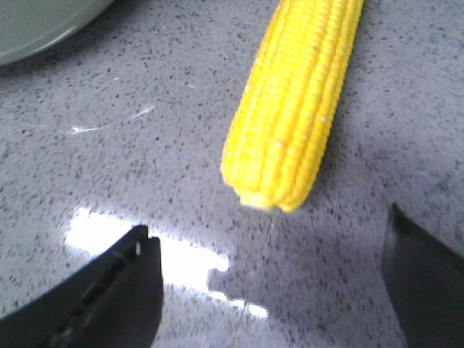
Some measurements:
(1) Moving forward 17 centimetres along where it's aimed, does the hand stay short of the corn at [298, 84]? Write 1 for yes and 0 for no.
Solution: 0
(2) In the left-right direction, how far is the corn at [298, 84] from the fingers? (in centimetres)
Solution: right: 1.4
